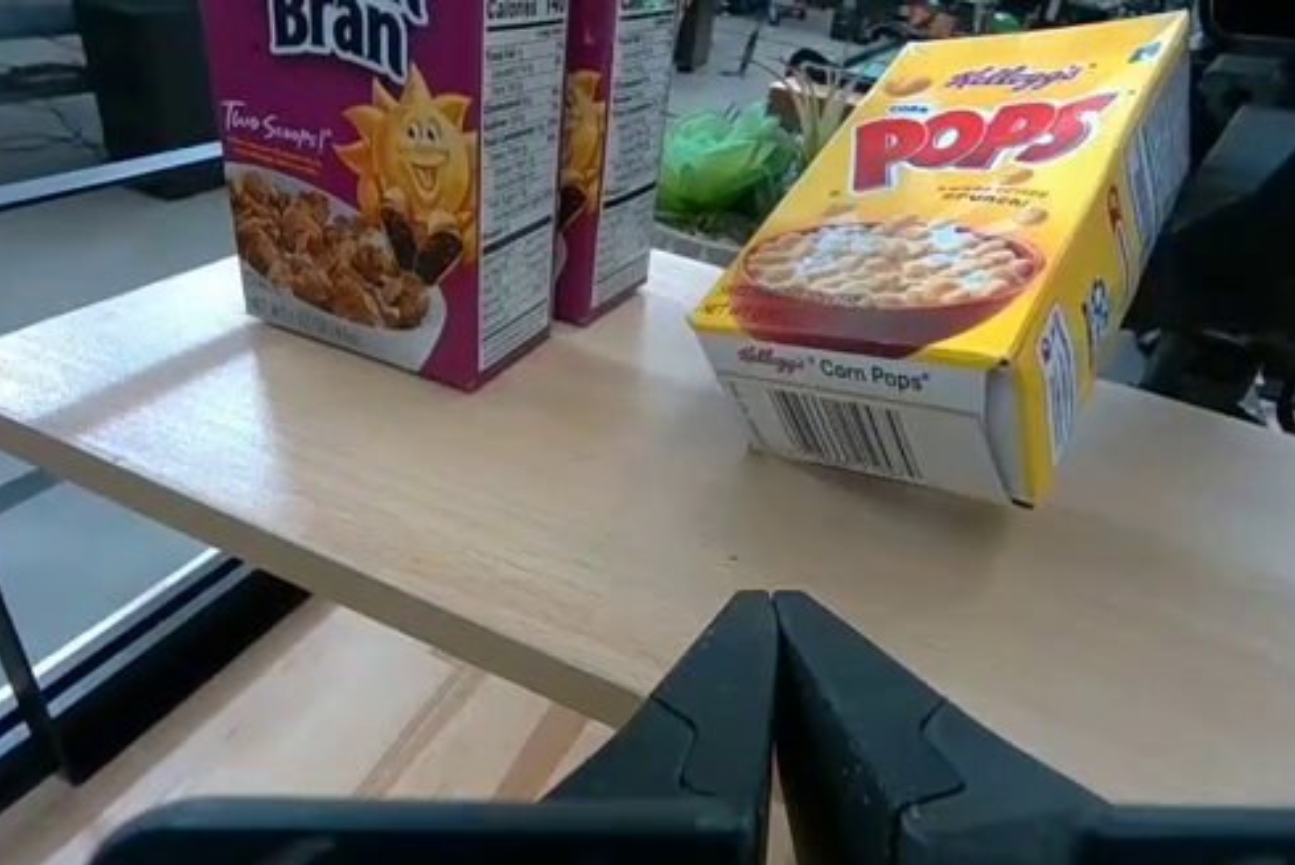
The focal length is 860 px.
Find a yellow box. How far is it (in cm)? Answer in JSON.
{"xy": [910, 316], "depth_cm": 16.5}
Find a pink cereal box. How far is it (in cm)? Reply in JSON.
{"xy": [387, 96], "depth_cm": 18.5}
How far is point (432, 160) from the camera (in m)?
0.189
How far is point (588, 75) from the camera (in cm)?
21.8
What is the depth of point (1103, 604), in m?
0.194
